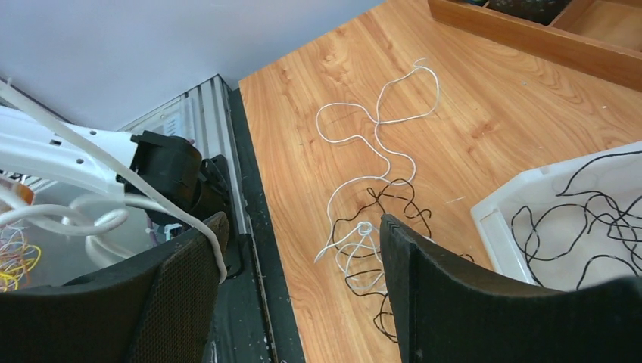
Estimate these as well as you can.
- what's the side-to-side gap from the fingers to the wooden tray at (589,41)
- Right: 28.6cm.
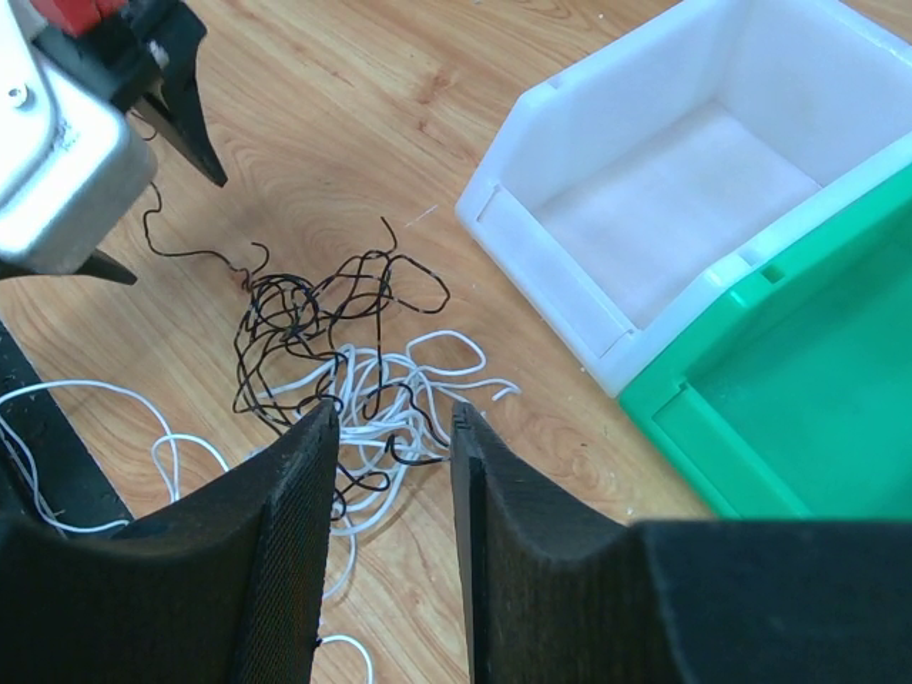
- what's the side-to-side gap from the fingers to the white bin at (700,141)
- Right: 16.0cm.
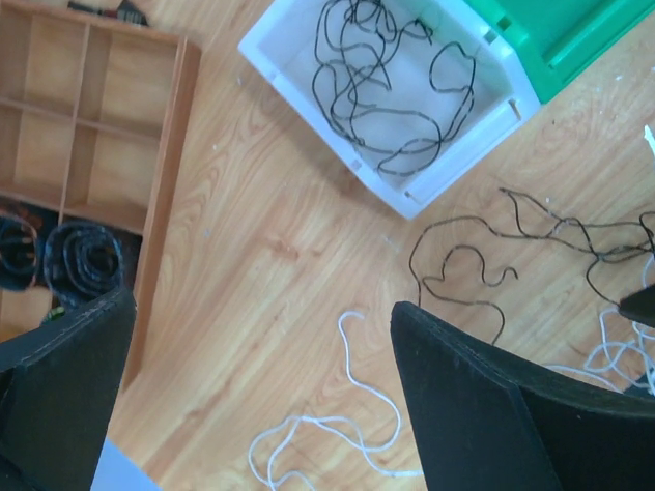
- what's the side-to-side gap from the fingers to the wooden tray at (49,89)
- Left: 21.7cm.
